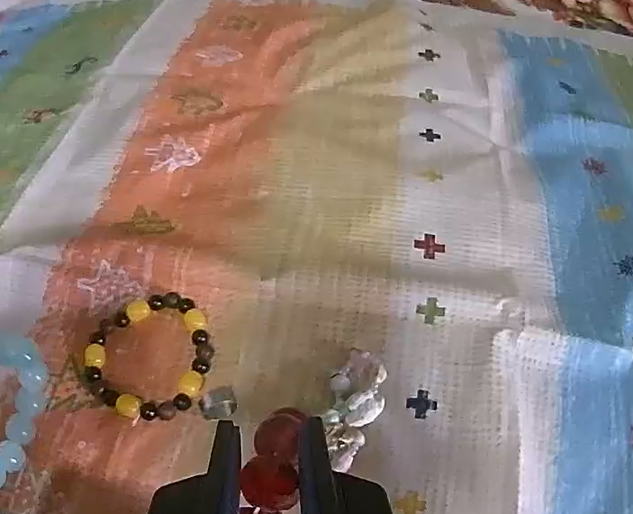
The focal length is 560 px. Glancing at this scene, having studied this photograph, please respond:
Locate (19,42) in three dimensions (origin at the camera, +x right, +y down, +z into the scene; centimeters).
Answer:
(-33.2, -25.4, 53.6)

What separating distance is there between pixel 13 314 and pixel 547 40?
57.1cm

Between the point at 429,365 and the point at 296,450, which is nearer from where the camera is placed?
the point at 296,450

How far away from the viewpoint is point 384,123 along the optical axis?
16.81 inches

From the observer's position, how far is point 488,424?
0.879ft

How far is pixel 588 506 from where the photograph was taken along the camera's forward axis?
24.4cm

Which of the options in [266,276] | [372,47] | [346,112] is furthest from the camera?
[372,47]

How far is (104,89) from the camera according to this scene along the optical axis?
1.501ft

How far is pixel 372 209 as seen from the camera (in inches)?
14.38

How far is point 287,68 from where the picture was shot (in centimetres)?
47.5

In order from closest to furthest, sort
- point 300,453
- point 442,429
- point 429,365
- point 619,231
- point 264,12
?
point 300,453
point 442,429
point 429,365
point 619,231
point 264,12

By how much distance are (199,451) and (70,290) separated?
133 millimetres

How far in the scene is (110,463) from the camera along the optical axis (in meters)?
0.258

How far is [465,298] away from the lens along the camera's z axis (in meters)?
0.310

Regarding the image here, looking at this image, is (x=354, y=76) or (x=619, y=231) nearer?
(x=619, y=231)

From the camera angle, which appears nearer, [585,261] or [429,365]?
[429,365]

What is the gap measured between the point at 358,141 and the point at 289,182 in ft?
0.221

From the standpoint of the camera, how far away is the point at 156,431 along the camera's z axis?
27.1 cm

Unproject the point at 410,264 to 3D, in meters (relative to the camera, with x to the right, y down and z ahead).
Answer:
(0.057, 0.004, 0.337)

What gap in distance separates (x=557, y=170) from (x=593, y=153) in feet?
0.165

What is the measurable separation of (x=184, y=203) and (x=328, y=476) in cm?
30.4

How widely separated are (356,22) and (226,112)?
192 millimetres

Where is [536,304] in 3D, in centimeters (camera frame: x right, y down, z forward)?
(13.1, 2.6, 31.2)
